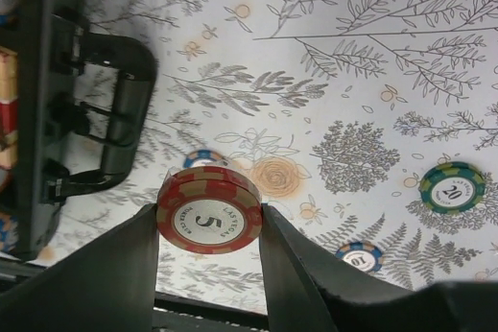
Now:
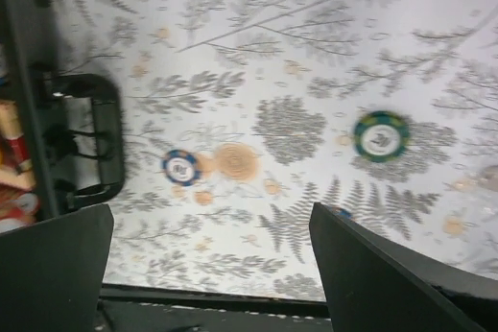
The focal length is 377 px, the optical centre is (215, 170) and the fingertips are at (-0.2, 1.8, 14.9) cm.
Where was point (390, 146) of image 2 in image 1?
[459, 199]
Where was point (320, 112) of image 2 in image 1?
[398, 149]
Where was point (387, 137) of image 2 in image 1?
[459, 190]
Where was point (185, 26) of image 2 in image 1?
[277, 10]
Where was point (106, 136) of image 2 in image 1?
[127, 119]
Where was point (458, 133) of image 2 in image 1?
out of view
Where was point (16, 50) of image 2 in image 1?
out of view
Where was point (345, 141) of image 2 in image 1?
[411, 184]
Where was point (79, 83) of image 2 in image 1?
[118, 50]
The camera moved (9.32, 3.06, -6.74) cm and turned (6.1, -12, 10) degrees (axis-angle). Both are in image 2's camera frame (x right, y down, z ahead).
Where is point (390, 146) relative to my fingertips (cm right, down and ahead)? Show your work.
In image 1: (459, 199)
Lens distortion: small
Corrected for the turn = (459, 199) rotated by (-6.1, 12, -10) degrees = (599, 190)
Shift in x = 599 - 390 = 209 px
Pixels from centre = 599 - 215 = 384 px
Depth = (focal length · move right - pixels from centre · move ahead) / shift = (377 · 9.32 - 384 · (-6.74)) / 209 = (3513.64 - (-2588.16)) / 209 = 6101.8 / 209 = 29.2 cm
Right of the camera ≈ 13.7 cm
Down from the camera ≈ -1.9 cm
From the fingertips = (right, down, depth) - fingertips = (13.7, -1.9, 29.2) - (-0.2, 1.8, 14.9) = (13.9, -3.7, 14.3) cm
Is that point where the fingertips would close? no
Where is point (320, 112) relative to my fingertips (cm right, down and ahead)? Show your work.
In image 1: (398, 149)
Lens distortion: small
Corrected for the turn = (398, 149) rotated by (-6.1, 12, -10) degrees = (503, 146)
Shift in x = 503 - 320 = 183 px
Pixels from centre = 503 - 215 = 288 px
Depth = (focal length · move right - pixels from centre · move ahead) / shift = (377 · 9.32 - 288 · (-6.74)) / 183 = (3513.64 - (-1941.12)) / 183 = 5454.76 / 183 = 29.8 cm
Right of the camera = (x - centre x) · depth / focal length = (320 - 215) · 29.8 / 377 = 8.3 cm
Down from the camera = (y - centre y) · depth / focal length = (112 - 170) · 29.8 / 377 = -4.6 cm
From the fingertips = (right, down, depth) - fingertips = (8.3, -4.6, 29.8) - (-0.2, 1.8, 14.9) = (8.5, -6.4, 14.9) cm
Is that point where the fingertips would close? no
